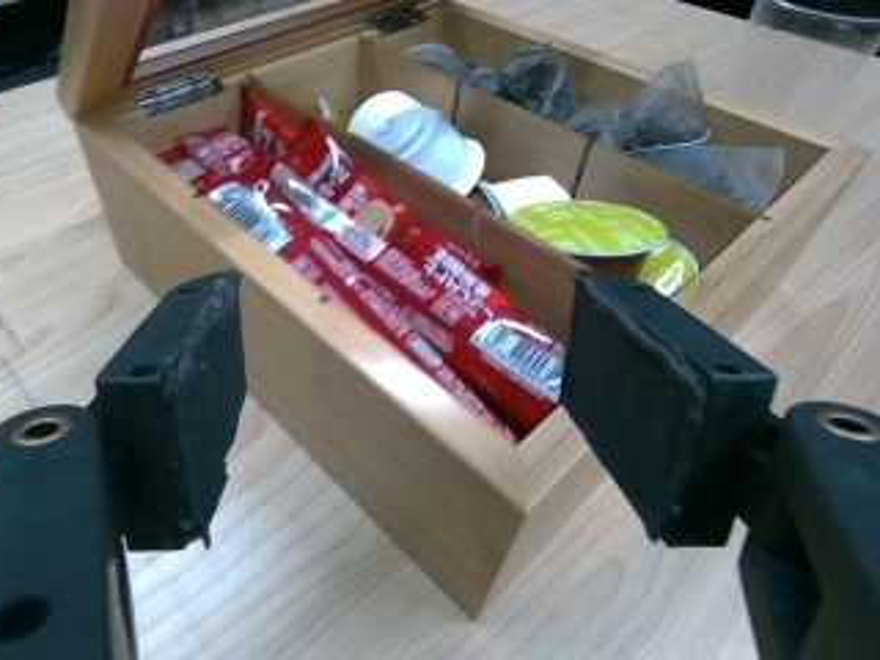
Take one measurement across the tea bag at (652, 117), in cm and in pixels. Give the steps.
True size ~ 2.9 cm
Opposite edges: (649, 81), (656, 147)
Size in the image = sqrt((656 - 649)**2 + (147 - 81)**2) = 66 px
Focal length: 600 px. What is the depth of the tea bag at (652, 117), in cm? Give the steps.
Distance from the camera = focal length * true size / size in the image = 600 * 2.9 / 66 = 26.4 cm
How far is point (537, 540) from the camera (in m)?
0.173
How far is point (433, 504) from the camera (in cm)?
16.2
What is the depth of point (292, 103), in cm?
25.6
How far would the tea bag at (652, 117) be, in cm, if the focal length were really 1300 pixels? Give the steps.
Distance from the camera = focal length * true size / size in the image = 1300 * 2.9 / 66 = 57.1 cm
